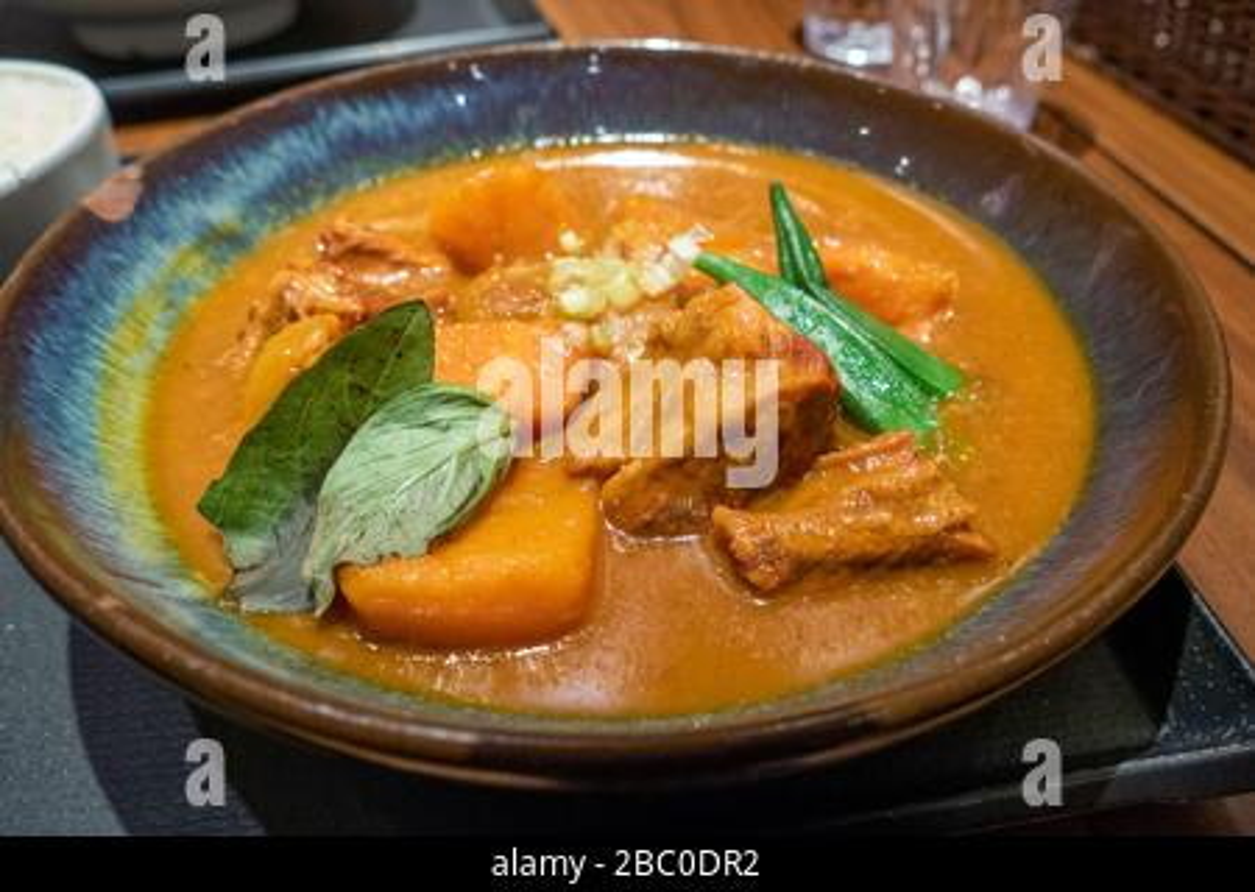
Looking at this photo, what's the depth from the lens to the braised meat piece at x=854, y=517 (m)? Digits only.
0.355

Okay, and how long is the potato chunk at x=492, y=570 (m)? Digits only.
0.049

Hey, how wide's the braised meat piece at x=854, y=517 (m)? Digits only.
0.023

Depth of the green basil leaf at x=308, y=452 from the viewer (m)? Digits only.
0.354

